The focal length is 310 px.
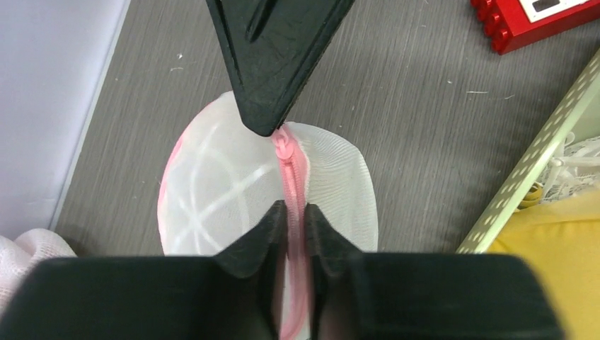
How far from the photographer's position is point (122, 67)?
396mm

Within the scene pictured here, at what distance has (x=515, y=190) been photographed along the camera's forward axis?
7.50 inches

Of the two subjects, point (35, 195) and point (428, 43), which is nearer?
point (428, 43)

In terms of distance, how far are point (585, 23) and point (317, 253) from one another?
1.089 ft

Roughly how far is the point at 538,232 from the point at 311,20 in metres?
0.226

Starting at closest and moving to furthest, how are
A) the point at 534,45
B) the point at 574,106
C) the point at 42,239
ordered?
the point at 574,106
the point at 534,45
the point at 42,239

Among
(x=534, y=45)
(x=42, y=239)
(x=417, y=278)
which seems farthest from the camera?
(x=42, y=239)

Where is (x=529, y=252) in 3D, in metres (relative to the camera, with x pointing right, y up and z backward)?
(0.165, -0.058, -0.217)

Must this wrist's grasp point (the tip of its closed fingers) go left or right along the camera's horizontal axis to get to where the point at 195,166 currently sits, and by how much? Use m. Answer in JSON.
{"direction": "left", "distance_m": 0.063}

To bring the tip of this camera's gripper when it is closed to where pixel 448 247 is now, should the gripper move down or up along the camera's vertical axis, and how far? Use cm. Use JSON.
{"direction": "down", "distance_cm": 4.8}

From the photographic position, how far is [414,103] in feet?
0.948

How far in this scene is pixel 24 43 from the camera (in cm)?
34.2

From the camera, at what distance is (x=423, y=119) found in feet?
0.934

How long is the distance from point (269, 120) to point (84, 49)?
1.374 feet

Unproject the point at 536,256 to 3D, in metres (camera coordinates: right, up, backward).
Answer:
(0.167, -0.059, -0.213)

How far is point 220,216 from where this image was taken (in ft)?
0.587

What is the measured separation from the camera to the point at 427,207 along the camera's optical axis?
27.4 centimetres

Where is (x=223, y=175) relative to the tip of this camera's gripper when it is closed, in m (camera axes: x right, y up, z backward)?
(-0.043, 0.016, -0.033)

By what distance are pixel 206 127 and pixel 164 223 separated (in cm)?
7.0

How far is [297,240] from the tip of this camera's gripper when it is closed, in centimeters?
2.4

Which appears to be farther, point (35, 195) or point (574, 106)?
point (35, 195)

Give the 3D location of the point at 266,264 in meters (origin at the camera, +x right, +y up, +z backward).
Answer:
(-0.008, -0.023, -0.077)

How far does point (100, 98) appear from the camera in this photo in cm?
39.9

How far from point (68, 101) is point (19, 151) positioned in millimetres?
84

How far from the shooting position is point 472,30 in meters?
0.283

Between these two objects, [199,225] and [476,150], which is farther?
[476,150]

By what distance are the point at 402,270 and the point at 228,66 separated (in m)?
0.100
